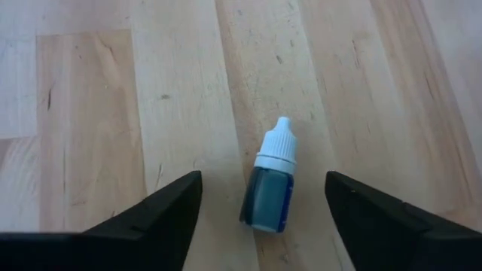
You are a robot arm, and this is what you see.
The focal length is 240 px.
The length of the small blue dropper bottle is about 0.048 m.
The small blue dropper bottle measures 0.016 m across.
